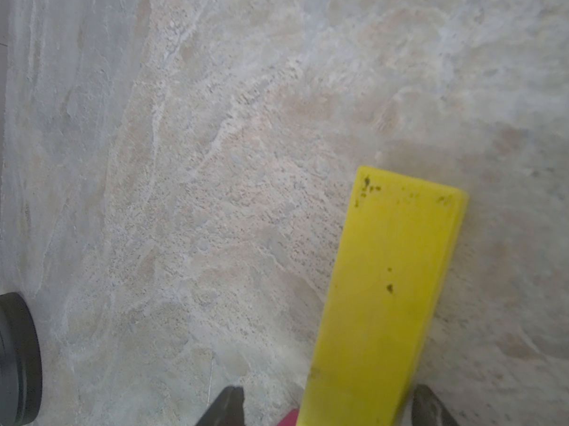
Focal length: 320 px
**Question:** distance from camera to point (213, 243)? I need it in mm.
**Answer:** Somewhere near 155 millimeters.

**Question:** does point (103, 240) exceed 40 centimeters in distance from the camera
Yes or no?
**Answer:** no

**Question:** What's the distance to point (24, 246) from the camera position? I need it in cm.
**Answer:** Around 32.9 centimeters.

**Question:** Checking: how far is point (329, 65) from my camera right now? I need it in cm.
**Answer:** Approximately 11.1 centimeters.

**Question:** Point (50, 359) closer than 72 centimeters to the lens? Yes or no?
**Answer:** yes

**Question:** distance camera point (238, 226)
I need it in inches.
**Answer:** I'd estimate 5.6 inches.

